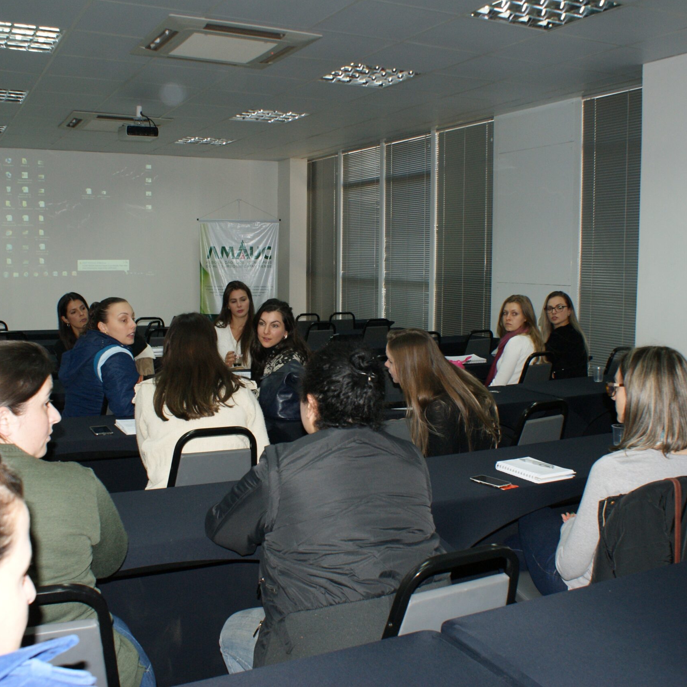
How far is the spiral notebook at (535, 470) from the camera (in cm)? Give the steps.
Endpoints: (495, 464), (575, 473)
Actual span ≈ 29.9 cm
Apparent span = √((575 - 495)² + (473 - 464)²) = 81 px
Focal length ≈ 700 px
Distance = focal length × actual span / apparent span = 700 × 29.9 / 81 = 258.4 cm
